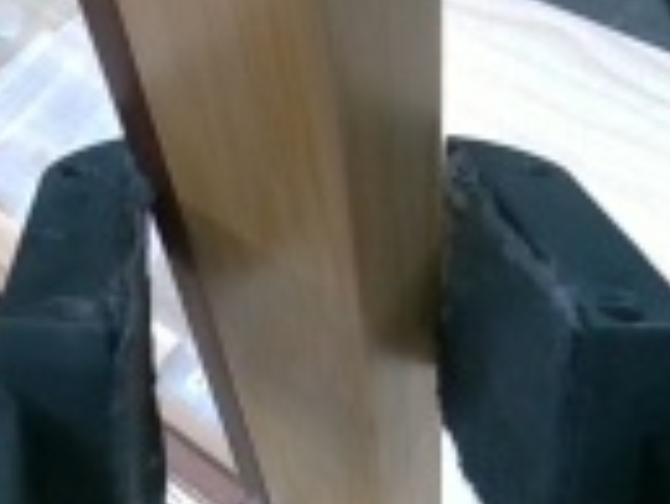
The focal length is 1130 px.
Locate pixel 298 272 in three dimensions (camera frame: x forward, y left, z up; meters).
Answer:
(0.089, 0.003, -0.001)

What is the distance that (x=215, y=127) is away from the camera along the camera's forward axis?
81mm

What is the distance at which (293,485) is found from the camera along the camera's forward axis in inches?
5.37

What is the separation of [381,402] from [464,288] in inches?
0.51

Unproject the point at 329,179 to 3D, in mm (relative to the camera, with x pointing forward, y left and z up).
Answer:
(79, 1, 5)

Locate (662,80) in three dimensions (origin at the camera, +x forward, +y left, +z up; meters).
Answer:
(0.370, -0.103, 0.055)

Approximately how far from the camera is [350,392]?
0.098 metres

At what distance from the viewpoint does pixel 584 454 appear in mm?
79

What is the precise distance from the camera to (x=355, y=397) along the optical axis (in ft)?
0.321

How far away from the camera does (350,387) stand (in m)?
0.097

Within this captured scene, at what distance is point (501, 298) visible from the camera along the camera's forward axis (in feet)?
0.288

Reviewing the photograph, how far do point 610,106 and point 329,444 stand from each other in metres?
0.275

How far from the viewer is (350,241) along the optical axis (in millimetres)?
83

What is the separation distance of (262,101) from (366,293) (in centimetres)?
1.9

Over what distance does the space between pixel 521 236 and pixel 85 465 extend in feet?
0.123

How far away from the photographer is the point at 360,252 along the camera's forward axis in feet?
0.275
